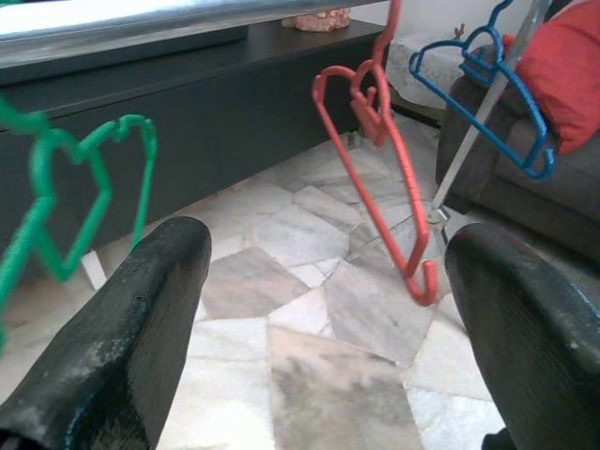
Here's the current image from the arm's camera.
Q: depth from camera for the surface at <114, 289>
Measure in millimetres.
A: The surface at <114, 289> sits about 66 mm away.
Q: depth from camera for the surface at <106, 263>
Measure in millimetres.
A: The surface at <106, 263> sits about 1079 mm away.
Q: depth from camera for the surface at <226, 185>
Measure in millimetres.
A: The surface at <226, 185> sits about 1045 mm away.
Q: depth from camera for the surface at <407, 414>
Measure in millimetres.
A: The surface at <407, 414> sits about 813 mm away.
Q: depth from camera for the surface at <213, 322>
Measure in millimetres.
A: The surface at <213, 322> sits about 966 mm away.
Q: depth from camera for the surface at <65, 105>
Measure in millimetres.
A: The surface at <65, 105> sits about 647 mm away.
